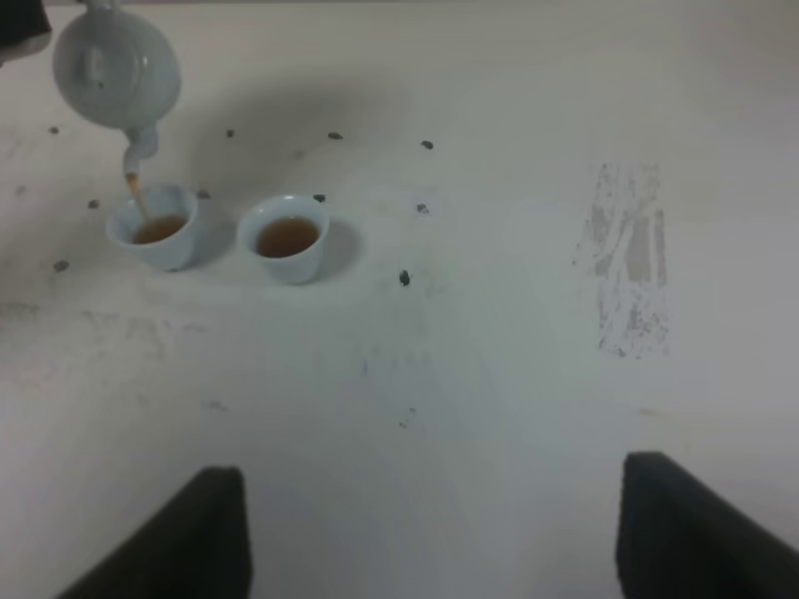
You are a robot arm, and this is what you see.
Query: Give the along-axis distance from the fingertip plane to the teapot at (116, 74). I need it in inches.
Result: Roughly 13.8 in ahead of the tips.
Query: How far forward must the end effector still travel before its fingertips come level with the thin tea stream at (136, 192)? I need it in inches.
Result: I'd say 15.0 in.
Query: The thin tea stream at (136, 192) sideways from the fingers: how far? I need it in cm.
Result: It's 15.9 cm to the left.
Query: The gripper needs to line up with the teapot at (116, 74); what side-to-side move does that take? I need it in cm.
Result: About 15.1 cm to the left, I think.
